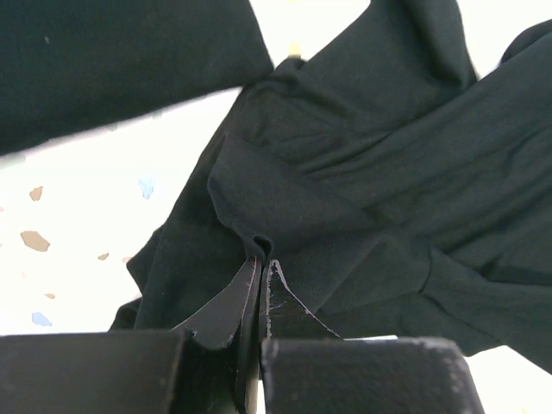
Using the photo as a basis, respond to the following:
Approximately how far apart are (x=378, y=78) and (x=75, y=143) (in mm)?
229

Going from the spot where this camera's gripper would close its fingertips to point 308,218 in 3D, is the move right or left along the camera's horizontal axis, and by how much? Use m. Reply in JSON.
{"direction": "right", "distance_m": 0.027}

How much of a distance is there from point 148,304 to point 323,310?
119 mm

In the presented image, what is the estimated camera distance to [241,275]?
0.390ft

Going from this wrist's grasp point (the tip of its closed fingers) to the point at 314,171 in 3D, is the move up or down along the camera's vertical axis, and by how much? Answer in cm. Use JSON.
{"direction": "up", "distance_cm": 5.3}

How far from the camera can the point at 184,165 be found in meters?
0.247

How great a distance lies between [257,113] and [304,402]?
0.237m

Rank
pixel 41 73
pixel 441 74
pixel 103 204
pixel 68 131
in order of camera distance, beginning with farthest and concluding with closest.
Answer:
pixel 441 74 > pixel 103 204 > pixel 68 131 > pixel 41 73

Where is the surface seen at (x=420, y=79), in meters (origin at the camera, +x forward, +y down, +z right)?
(0.264, -0.103, 0.110)

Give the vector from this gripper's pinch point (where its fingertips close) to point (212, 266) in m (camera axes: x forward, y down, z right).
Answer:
(0.076, 0.013, -0.038)

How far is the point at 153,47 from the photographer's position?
205 millimetres

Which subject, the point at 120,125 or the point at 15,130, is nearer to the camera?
the point at 15,130

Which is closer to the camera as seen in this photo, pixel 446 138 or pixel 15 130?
pixel 15 130

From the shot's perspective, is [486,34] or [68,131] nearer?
[68,131]

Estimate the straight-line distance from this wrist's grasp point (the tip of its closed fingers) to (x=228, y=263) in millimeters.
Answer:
83

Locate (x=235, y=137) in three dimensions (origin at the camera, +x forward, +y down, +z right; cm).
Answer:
(22.9, -4.9, -3.1)

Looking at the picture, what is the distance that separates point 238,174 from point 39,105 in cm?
12.4

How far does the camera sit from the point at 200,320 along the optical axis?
8.1cm

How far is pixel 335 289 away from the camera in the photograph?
22.7 cm

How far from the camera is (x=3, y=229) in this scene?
0.229m

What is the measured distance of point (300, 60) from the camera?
9.92 inches

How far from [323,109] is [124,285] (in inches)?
7.73

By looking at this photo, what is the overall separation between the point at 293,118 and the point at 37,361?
239mm

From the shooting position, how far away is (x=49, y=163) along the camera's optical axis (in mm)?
232

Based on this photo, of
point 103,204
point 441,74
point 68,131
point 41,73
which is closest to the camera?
point 41,73

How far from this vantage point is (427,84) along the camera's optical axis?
0.264 metres

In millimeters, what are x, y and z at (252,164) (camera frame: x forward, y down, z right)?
(226, -30, -20)
